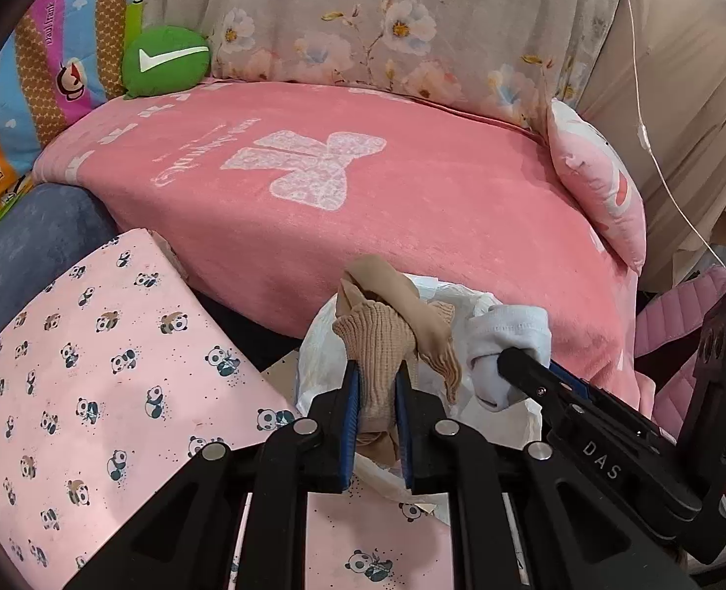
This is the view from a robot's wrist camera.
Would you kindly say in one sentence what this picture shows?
Two black grippers are handling pieces of fabric over a white bag in a room with pink bedding and a floral curtain.
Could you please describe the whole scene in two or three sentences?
Black gripper jaws hold a tan, ribbed piece of fabric above a white bag, while a second black gripper at the right holds a light grey item of cloth. Behind them is a surface covered with a pink blanket that has a white bow design, with a floral curtain at the back. A pink fabric printed with pandas lies at the lower left.
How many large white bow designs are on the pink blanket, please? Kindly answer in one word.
One
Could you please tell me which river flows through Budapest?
The Danube
Report the depth value at the pink blanket at (373, 182).
424 mm
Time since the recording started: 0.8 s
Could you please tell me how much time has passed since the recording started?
0.8 seconds have passed since the recording started.
If I drew a straight line from the pink blanket at (373, 182) to the pink pillow at (599, 182), how long would it be?
455 mm
the depth at the point at (223, 267)?
434 mm
